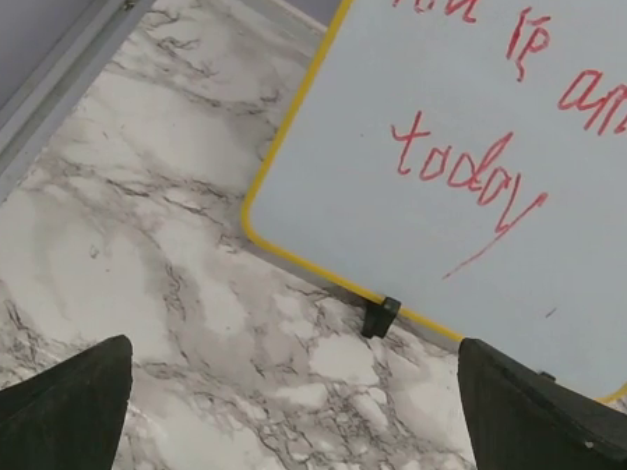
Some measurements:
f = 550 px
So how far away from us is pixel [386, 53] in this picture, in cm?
34.1 centimeters.
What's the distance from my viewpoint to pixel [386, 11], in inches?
13.0 inches.
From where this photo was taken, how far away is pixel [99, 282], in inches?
14.6 inches.
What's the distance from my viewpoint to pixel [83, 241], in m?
0.376 meters.
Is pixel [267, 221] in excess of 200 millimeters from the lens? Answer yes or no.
Yes.
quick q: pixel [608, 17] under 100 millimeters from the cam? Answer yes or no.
No.
